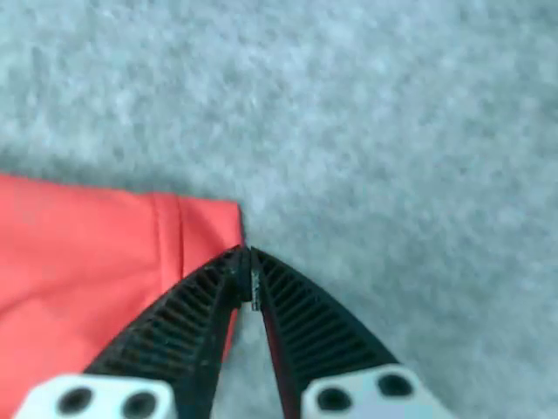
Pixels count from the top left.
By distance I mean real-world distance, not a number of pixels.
How long would a straight line from the point at [223, 96] to the point at [235, 383] be?
3.9 inches

How long would a straight line from the point at [171, 334] to the point at [120, 352] be?
0.4 inches

How long would a straight line from the point at [398, 221] to the point at [145, 384] be?
3.5 inches

